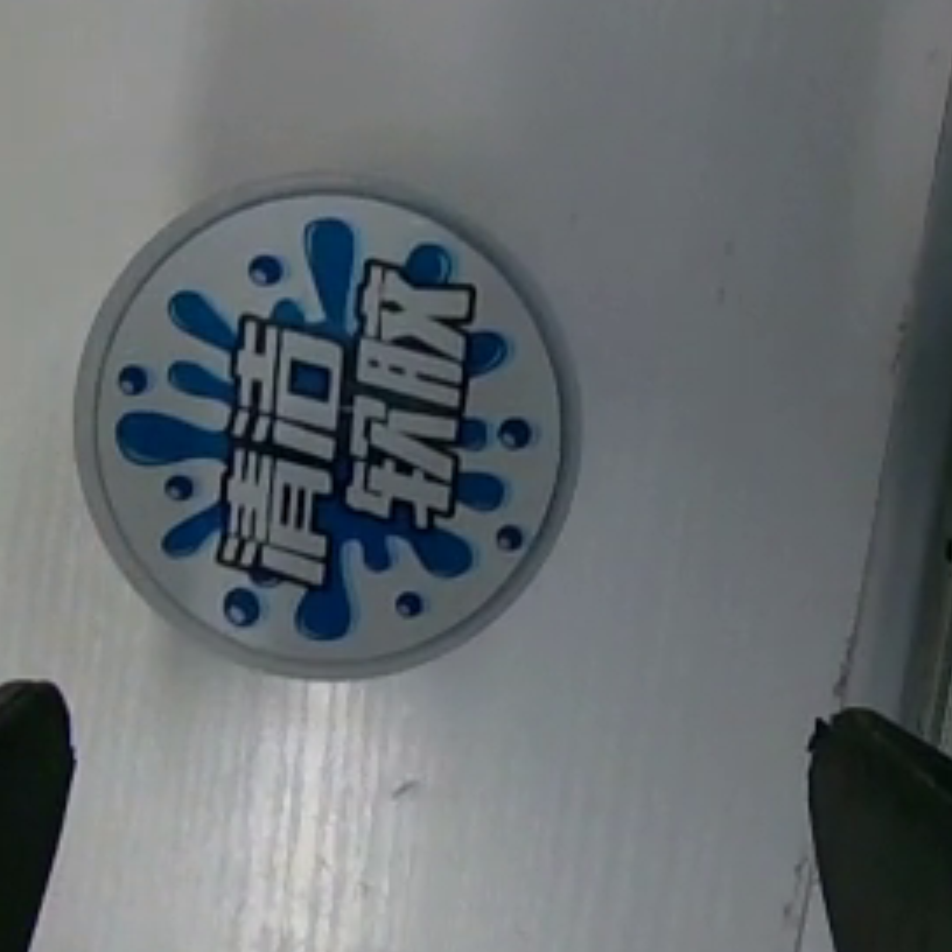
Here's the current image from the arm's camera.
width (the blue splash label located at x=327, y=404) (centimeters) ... 6.1
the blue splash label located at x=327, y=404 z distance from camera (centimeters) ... 16.9
